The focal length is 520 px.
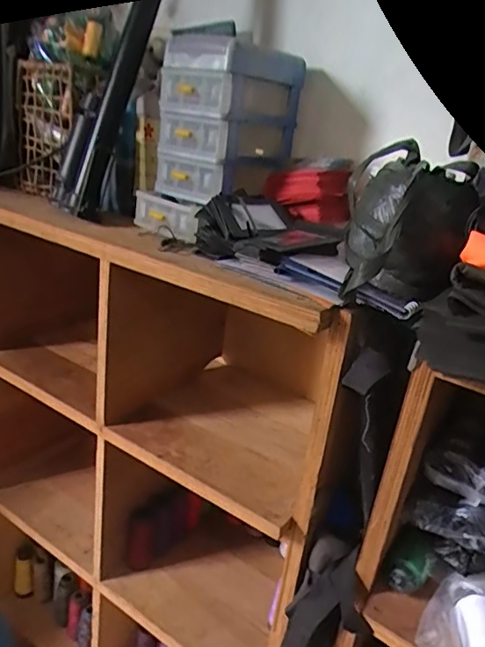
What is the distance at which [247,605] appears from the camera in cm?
92.3

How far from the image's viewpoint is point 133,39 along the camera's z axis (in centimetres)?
73.1

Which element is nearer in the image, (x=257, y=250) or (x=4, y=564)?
(x=257, y=250)

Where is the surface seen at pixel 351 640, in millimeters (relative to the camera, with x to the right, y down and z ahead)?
(136, 396, 647)

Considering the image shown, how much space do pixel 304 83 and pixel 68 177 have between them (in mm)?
385

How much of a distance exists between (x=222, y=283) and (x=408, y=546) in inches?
15.09

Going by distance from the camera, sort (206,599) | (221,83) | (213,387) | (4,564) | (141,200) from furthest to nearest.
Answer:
(4,564)
(213,387)
(206,599)
(141,200)
(221,83)

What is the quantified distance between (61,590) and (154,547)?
0.342 metres

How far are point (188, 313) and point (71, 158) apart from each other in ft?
0.992

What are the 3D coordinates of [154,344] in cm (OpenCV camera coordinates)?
(-15.0, 3.5, 87.9)

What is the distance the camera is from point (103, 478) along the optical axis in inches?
33.28

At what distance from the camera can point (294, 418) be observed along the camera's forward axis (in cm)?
88.1

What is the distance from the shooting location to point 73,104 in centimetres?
84.0

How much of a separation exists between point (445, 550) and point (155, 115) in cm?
71.0

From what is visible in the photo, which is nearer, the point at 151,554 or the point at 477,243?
the point at 477,243

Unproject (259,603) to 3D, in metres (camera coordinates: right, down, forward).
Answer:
(0.031, 0.504, 0.933)

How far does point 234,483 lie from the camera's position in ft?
2.365

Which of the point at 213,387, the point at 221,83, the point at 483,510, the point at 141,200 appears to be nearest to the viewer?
the point at 483,510

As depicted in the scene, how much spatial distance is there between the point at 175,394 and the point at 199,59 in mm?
578

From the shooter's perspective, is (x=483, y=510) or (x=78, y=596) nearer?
(x=483, y=510)

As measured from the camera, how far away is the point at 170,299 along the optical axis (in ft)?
2.706

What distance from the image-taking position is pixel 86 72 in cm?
83.1

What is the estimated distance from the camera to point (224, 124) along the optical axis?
2.279ft
